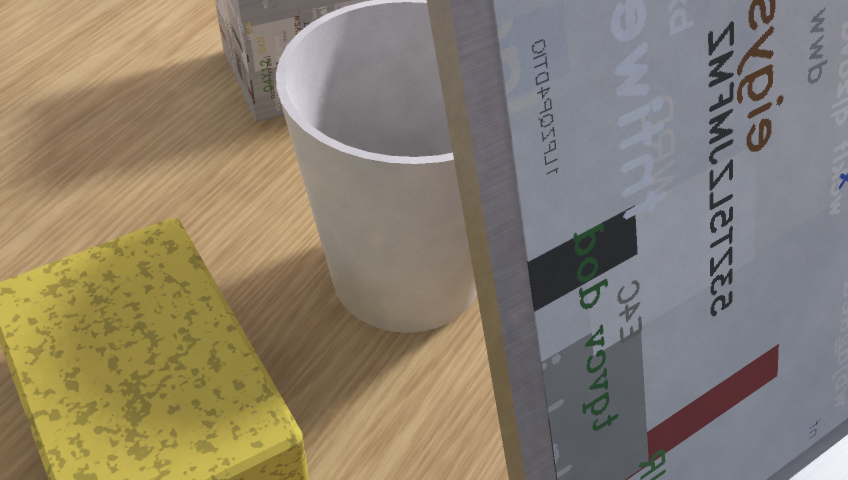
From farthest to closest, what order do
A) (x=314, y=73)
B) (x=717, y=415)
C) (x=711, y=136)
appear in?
(x=314, y=73) > (x=717, y=415) > (x=711, y=136)

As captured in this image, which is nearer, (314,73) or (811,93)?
(811,93)

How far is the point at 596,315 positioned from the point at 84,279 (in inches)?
7.32

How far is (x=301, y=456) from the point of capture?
0.916 ft

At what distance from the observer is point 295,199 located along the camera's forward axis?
0.396m

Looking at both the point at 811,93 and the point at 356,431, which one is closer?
the point at 811,93

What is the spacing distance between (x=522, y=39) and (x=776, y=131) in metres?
0.089

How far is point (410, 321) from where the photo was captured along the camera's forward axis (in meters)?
0.342

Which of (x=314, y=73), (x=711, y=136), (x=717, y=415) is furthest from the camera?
(x=314, y=73)

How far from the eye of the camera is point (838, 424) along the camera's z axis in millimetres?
303

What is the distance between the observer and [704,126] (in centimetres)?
20.9

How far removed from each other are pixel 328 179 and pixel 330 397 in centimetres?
8.9

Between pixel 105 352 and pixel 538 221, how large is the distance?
16.7 centimetres

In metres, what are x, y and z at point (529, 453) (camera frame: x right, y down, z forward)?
(0.026, 0.052, 0.218)

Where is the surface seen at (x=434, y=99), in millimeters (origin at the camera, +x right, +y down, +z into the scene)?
(4, -54, 346)

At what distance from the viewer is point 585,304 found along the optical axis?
0.685 feet

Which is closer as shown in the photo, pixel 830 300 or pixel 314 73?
pixel 830 300

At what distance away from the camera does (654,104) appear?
19.7cm

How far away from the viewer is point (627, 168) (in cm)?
20.0

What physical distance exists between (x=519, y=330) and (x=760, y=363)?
0.098 m

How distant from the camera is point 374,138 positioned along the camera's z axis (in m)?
0.355

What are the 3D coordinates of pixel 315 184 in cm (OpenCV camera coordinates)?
(-3.6, -1.8, 29.6)

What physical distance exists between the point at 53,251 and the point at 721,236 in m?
0.270
